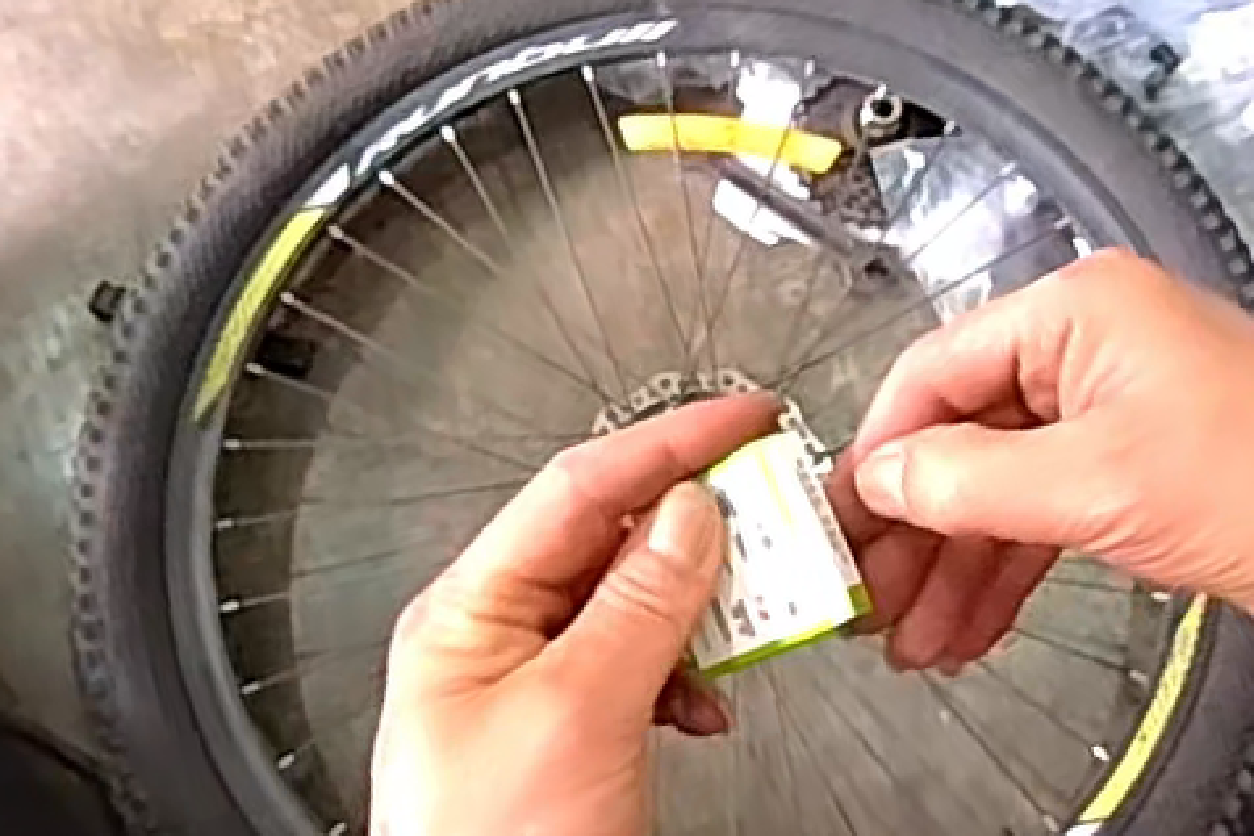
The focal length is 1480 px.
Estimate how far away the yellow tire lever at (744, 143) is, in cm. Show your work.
Opposite edges: (618, 127), (844, 154)
Actual size ≈ 13.6 cm
Apparent size = sqrt((844 - 618)^2 + (154 - 127)^2) = 228 px
Depth = focal length * actual size / apparent size = 1480 * 13.6 / 228 = 88.3 cm
